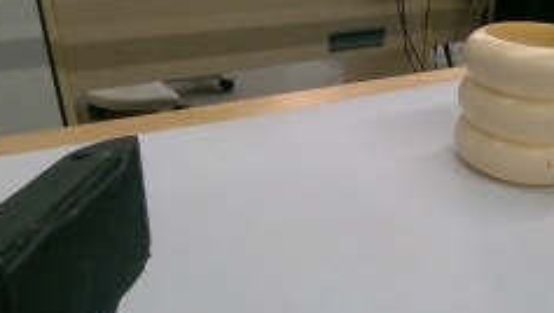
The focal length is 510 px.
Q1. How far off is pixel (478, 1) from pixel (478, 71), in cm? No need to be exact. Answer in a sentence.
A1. In the real scene, pixel (478, 71) and pixel (478, 1) are separated by 163 centimeters, point to point.

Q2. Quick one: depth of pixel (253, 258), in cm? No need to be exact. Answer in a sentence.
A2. Pixel (253, 258) is at a depth of 29 centimeters.

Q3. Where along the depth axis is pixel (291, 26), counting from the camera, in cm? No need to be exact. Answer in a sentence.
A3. In this image, the depth of pixel (291, 26) is roughly 158 centimeters.

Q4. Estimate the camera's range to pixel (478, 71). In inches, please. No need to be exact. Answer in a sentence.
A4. The distance from the camera to pixel (478, 71) is 13 inches.

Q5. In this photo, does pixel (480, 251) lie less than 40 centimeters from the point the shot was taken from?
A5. Yes.

